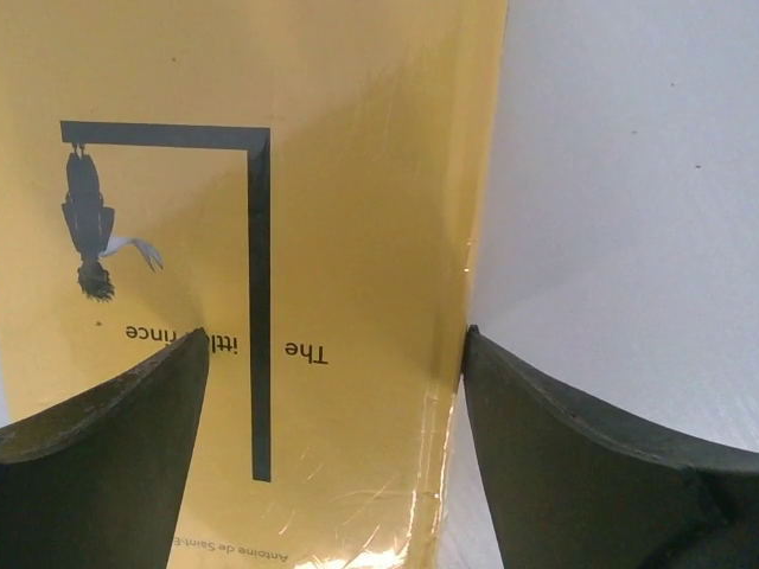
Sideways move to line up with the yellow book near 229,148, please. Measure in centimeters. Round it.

3 left

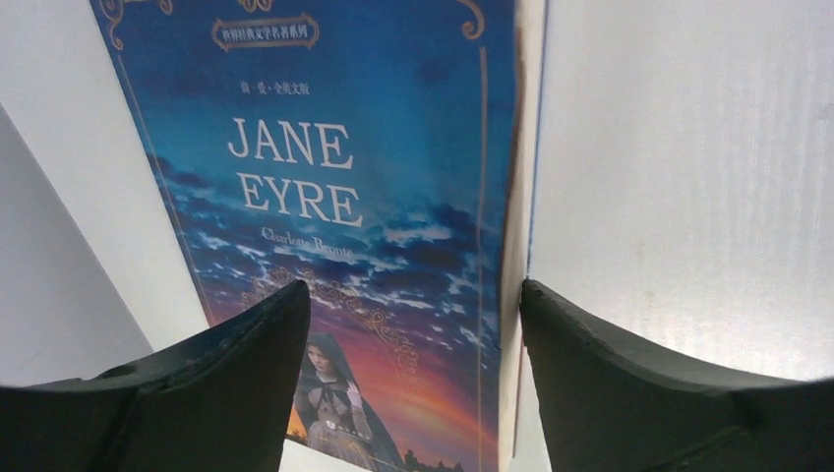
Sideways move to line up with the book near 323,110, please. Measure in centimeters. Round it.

3 left

